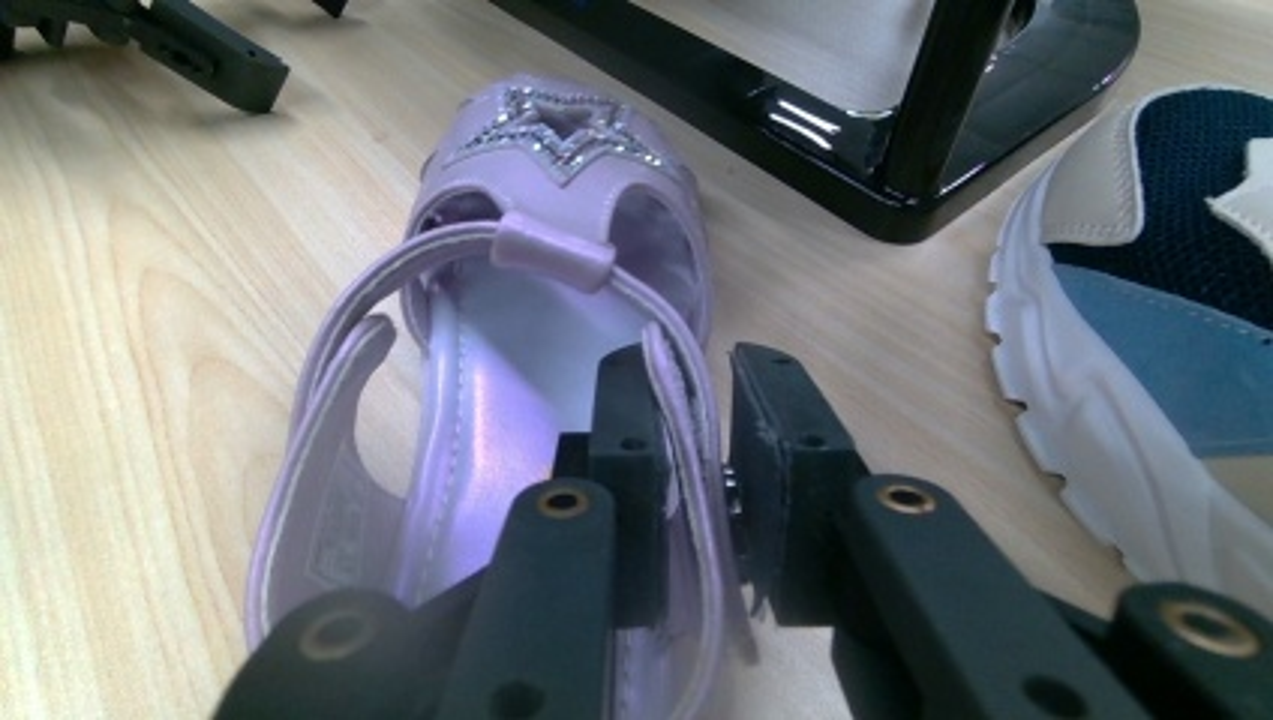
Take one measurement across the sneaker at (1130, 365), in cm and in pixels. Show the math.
Actual size: about 9.7 cm
Edges: (1130, 109), (1130, 568)
Size in the image = 568 - 109 = 459 px
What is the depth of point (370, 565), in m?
0.10
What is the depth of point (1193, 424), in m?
0.11
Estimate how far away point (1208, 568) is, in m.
0.11
